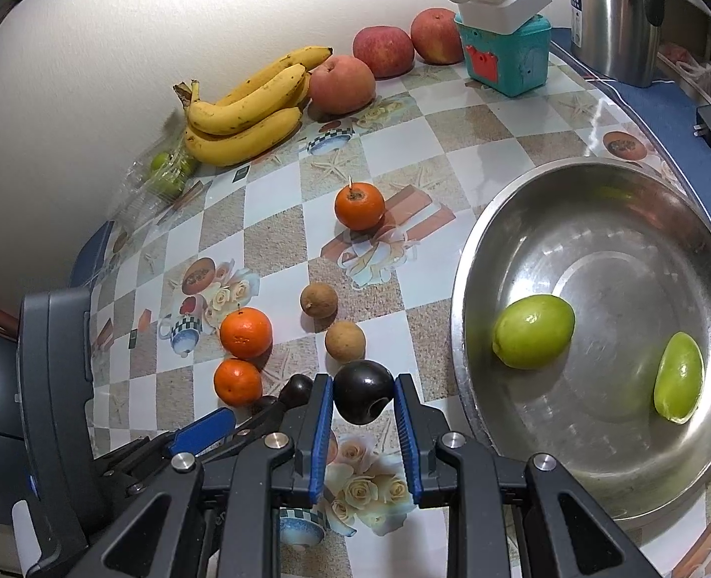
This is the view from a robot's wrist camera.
Q: distance between the bowl at (585,164) and the spot at (396,182)?
=> ~14.9 centimetres
How far from the plum at (361,396) is the spot at (380,301)?
=> ~10.0 centimetres
I need to know which of the plum at (361,396) and the bowl at (585,164) is farther from the camera.
=> The bowl
What distance separates the spot at (518,232) from the spot at (534,306)?
=> ~6.0 centimetres
